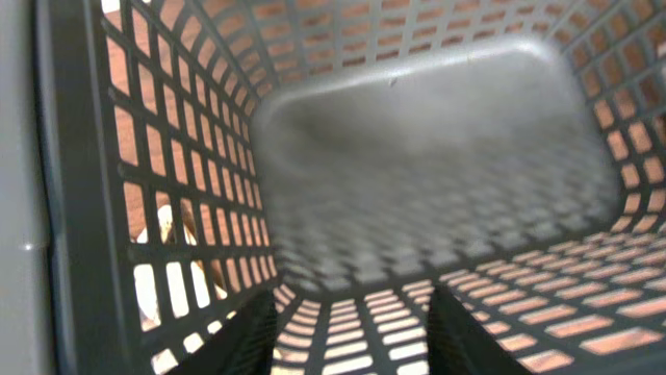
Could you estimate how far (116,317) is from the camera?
0.345 feet

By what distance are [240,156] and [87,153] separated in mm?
193

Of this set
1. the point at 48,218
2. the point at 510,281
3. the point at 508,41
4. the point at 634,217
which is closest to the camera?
the point at 48,218

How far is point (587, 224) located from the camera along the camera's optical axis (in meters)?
0.337

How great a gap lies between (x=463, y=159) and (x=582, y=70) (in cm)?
15.0

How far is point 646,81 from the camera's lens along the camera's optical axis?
28.7 centimetres

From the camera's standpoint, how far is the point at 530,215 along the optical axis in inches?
13.46

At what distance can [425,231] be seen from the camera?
1.116 feet

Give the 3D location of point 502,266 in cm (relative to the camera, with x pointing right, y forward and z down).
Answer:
(15.9, 32.1, 7.4)

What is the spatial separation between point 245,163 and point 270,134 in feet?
0.174

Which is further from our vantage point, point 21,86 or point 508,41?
point 508,41

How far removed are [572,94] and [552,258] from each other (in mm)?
182

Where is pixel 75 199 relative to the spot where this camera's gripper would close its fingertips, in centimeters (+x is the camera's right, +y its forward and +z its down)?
(-7.7, 0.5, -3.0)

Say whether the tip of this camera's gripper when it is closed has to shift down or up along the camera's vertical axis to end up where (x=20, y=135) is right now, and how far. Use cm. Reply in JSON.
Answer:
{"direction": "up", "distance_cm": 4.8}

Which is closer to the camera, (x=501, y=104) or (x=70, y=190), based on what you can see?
(x=70, y=190)

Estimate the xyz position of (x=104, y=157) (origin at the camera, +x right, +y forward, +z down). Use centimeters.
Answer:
(-8.0, 11.6, -1.1)

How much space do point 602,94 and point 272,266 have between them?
36.1cm

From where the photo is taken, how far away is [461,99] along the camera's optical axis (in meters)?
0.367

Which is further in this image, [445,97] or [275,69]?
[445,97]

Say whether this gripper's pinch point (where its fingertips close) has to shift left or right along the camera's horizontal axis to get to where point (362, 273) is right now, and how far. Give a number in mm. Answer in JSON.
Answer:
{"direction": "right", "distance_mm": 28}

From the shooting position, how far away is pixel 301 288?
0.327m

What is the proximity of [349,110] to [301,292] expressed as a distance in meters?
0.193

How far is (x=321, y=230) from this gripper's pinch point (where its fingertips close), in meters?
0.244

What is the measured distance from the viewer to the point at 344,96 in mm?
367

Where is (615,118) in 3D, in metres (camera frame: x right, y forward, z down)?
(0.271, 0.324, -0.068)

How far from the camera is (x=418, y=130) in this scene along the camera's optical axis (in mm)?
361

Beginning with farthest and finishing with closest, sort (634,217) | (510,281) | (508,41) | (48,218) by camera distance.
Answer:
1. (508,41)
2. (634,217)
3. (510,281)
4. (48,218)
